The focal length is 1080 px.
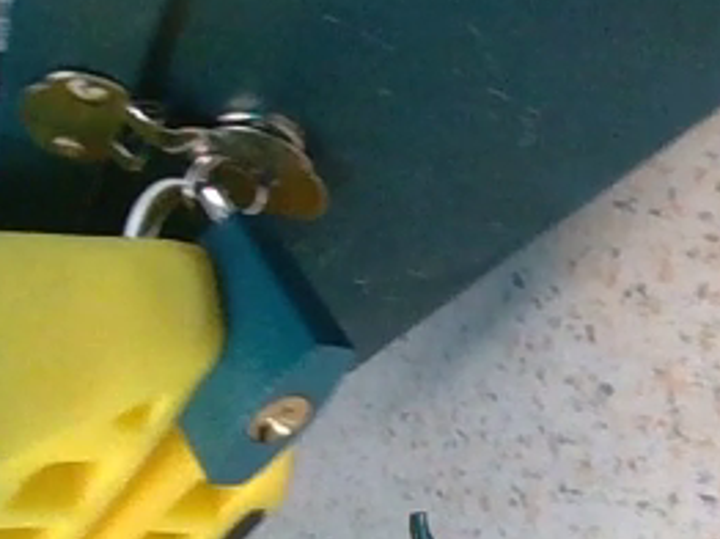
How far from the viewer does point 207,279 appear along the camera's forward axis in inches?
5.25

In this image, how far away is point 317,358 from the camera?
12.5 centimetres

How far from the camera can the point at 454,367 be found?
0.839ft

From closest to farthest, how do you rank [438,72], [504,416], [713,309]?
[438,72]
[713,309]
[504,416]

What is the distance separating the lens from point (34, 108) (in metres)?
0.131

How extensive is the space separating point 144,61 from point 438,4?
0.034m

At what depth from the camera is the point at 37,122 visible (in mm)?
133

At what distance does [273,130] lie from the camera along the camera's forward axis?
0.133 meters

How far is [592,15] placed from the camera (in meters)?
0.112

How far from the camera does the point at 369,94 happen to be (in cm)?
12.8

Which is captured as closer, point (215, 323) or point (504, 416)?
point (215, 323)

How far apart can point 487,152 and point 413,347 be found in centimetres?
14.3

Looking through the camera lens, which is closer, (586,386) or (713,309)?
(713,309)

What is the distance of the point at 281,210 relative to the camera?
14.7 cm

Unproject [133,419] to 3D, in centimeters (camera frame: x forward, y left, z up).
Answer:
(13.1, 2.7, -1.8)

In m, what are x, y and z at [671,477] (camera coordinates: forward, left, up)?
(0.180, -0.054, -0.036)

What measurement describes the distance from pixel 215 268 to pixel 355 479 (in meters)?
0.189

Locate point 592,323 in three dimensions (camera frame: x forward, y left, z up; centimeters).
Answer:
(20.5, -4.5, -1.0)

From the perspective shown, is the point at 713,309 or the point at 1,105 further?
the point at 713,309

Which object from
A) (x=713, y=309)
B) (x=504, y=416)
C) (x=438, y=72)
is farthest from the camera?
(x=504, y=416)

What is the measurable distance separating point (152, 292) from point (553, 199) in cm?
5.7

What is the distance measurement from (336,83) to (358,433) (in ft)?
0.651

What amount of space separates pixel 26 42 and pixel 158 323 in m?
0.034
